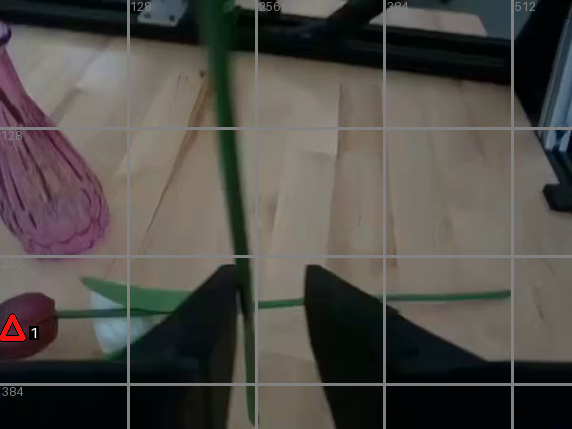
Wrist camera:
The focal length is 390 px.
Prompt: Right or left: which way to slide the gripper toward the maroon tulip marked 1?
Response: left

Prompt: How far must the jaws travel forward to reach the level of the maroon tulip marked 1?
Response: 74 mm

